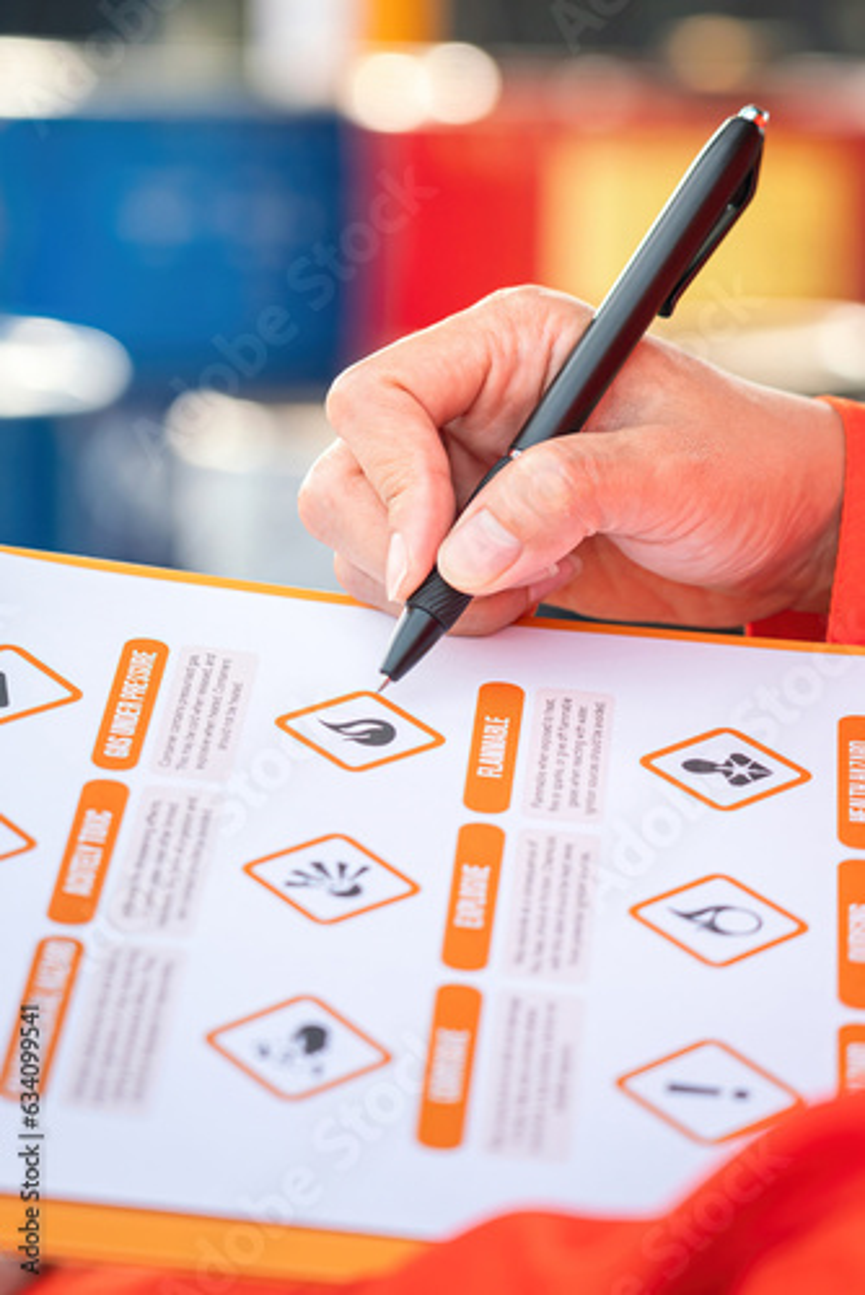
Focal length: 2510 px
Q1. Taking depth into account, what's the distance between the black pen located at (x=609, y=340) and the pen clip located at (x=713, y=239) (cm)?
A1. 3.1 cm

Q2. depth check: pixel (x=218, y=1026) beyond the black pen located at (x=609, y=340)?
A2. no

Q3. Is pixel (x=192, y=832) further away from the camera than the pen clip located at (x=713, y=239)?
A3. no

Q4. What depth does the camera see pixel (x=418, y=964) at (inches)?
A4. 15.9 in

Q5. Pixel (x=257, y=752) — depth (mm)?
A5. 440 mm

